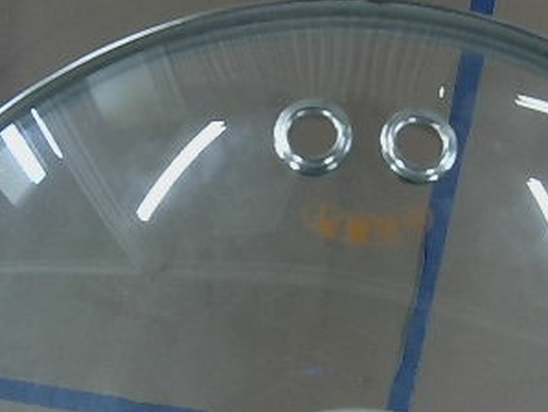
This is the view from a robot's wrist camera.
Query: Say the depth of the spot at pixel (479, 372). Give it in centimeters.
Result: 36.6 cm
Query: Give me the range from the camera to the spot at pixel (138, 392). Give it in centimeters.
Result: 34.8 cm
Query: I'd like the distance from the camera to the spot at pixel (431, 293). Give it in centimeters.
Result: 34.9 cm
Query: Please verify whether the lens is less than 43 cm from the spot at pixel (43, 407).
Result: yes
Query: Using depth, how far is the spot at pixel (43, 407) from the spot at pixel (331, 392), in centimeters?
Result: 11.5 cm
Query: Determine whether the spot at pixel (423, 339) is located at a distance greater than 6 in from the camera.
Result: yes
